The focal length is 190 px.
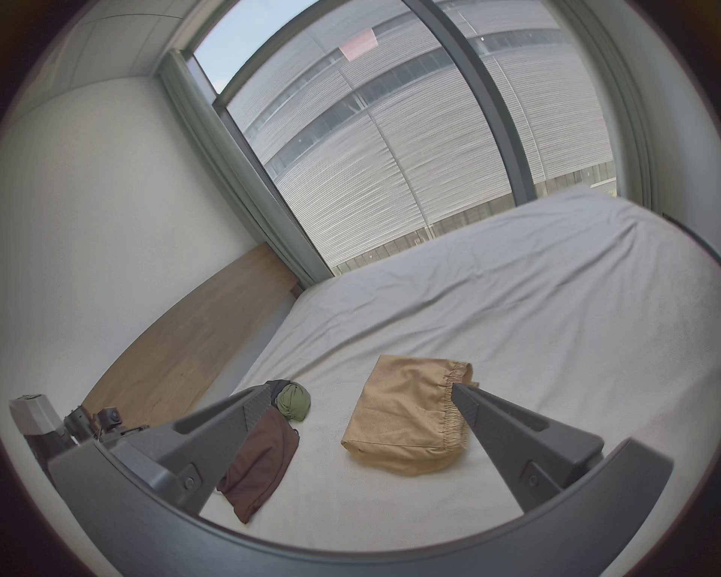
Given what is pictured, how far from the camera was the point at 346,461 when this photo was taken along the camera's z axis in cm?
32.9

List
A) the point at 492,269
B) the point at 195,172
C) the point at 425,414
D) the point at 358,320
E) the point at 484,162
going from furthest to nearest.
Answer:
the point at 195,172, the point at 484,162, the point at 358,320, the point at 492,269, the point at 425,414

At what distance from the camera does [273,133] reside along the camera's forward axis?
103.1 centimetres

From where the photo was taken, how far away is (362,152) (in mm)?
1001

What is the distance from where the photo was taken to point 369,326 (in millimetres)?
681

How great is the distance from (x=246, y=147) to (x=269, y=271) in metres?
0.93

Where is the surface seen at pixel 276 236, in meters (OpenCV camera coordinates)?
(-0.575, -0.364, 1.263)

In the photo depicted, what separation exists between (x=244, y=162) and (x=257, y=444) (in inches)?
57.29

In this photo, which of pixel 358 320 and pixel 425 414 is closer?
pixel 425 414

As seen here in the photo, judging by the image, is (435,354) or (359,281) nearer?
(435,354)

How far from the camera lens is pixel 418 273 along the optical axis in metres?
0.82

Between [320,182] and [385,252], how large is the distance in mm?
632

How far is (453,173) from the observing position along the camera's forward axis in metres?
0.95

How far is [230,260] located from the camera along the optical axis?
3.698 ft

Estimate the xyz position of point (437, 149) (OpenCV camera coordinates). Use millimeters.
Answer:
(432, -774, 898)

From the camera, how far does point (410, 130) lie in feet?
2.87

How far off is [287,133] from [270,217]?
22.66 inches

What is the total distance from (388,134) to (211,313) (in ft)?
4.50

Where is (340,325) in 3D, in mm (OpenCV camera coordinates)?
(-83, 151, 794)

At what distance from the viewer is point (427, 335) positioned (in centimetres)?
50.9

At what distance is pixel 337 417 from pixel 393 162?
3.989 feet

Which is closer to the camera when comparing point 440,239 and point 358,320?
point 358,320

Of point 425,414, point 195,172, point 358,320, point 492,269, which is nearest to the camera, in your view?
point 425,414
